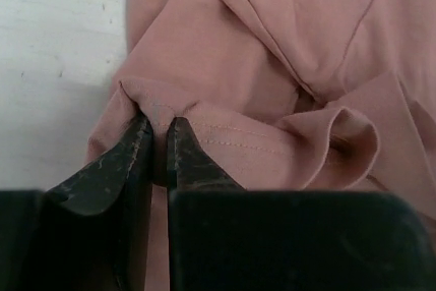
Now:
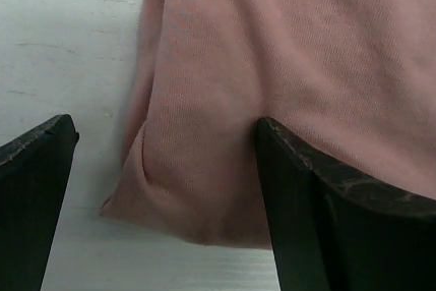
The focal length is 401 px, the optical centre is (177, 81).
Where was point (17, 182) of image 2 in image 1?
on the gripper
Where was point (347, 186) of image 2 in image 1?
on the gripper
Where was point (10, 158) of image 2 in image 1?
on the gripper
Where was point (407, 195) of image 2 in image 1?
on the gripper
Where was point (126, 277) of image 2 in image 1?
out of view
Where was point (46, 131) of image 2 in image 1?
on the gripper
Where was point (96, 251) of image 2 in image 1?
out of view
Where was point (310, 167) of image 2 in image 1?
on the gripper
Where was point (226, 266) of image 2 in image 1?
out of view
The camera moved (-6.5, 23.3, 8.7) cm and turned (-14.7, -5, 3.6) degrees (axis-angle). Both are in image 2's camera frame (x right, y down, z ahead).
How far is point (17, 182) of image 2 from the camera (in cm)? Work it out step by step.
In image 1: it moves with the camera, so can't triangulate
Depth by eye ≈ 10.1 cm
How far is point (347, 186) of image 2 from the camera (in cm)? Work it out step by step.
In image 1: it moves with the camera, so can't triangulate
Depth by eye ≈ 8.2 cm
